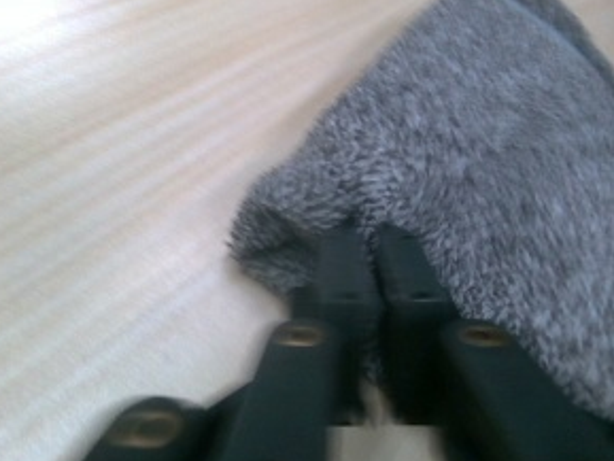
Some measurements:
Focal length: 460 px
The camera's distance to pixel <236, 15> comes out to 165 millimeters.
Seen from the camera, pixel <404, 287> lies at a depth of 78 millimeters.
From the lens, pixel <566, 374> is about 98 millimeters away.
By my estimate, pixel <103, 321> is 105 millimeters from the camera.
In the real scene, pixel <292, 111> and pixel <566, 374> are separated by 107 millimeters, point to point.
Looking through the camera, pixel <292, 111> is about 150 millimeters away.
The vector from pixel <496, 353> to pixel <103, 321> has a length of 83 millimeters.
Of pixel <496, 353> and pixel <483, 156>, the more remote from the camera is pixel <483, 156>.
